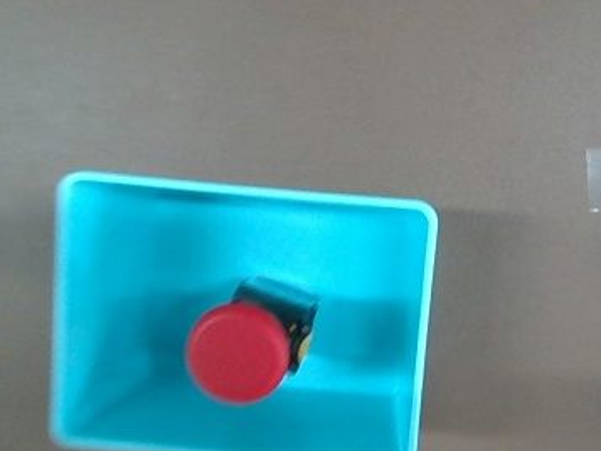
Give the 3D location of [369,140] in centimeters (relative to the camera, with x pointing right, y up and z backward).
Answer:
(3.3, 4.0, -31.1)

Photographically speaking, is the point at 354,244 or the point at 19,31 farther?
the point at 19,31

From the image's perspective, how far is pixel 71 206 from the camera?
0.865 feet

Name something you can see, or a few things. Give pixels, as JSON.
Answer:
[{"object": "cyan bin", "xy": [416, 325]}]

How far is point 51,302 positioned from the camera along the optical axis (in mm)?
344

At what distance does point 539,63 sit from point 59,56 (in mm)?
229

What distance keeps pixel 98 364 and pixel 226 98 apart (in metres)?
0.134

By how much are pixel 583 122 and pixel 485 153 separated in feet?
0.159

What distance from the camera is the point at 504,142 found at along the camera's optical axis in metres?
0.301

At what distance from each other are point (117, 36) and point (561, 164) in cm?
22.0

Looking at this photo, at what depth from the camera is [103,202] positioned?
28.6 centimetres

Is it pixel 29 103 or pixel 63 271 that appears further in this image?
pixel 29 103

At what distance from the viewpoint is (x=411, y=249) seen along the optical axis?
12.09 inches

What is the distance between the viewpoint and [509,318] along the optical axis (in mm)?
306

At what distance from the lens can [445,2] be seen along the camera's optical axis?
301 millimetres

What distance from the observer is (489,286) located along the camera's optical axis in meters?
0.307

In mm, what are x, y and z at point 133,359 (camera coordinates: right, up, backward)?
(-78, -64, -322)

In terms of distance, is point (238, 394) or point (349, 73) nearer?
point (238, 394)
